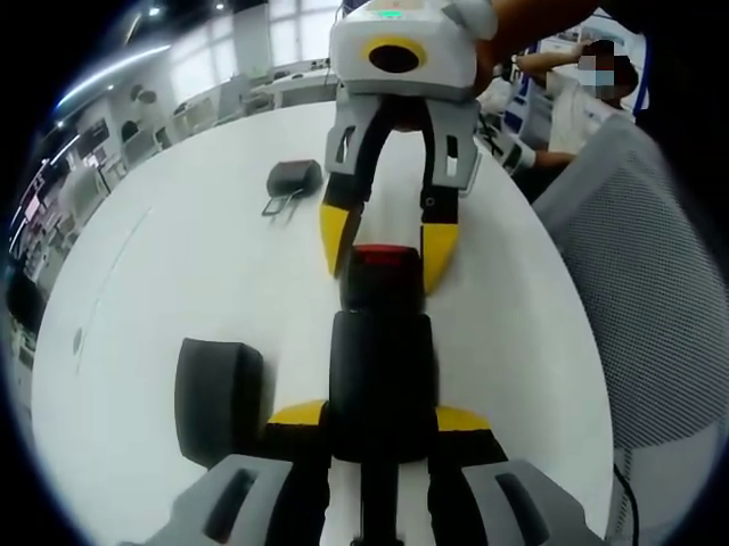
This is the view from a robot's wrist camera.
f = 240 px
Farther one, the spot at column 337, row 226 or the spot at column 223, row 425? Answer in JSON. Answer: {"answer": "spot at column 337, row 226"}
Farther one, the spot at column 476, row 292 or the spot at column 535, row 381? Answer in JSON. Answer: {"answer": "spot at column 476, row 292"}
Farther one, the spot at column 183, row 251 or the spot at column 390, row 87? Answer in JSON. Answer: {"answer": "spot at column 183, row 251"}
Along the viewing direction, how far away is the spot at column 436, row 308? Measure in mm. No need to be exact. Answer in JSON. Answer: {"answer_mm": 160}
